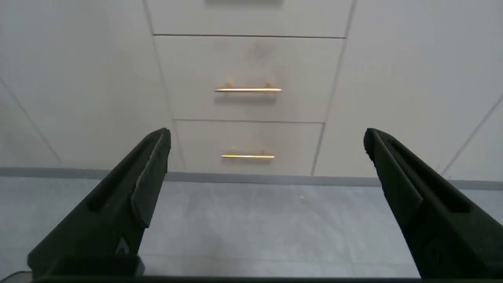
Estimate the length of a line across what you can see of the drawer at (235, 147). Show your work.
True size ≈ 40.5 cm
Edges: (182, 146), (315, 149)
Size in pixels = √((315 − 182)² + (149 − 146)²) = 133 px
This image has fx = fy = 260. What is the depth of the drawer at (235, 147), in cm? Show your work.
Distance = focal length × true size ÷ size in pixels = 260 × 40.5 ÷ 133 = 79.2 cm
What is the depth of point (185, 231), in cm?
73.7
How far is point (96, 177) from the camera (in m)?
0.88
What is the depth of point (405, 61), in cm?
58.1
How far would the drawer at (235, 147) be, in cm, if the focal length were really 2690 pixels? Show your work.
Distance = focal length × true size ÷ size in pixels = 2690 × 40.5 ÷ 133 = 819.1 cm
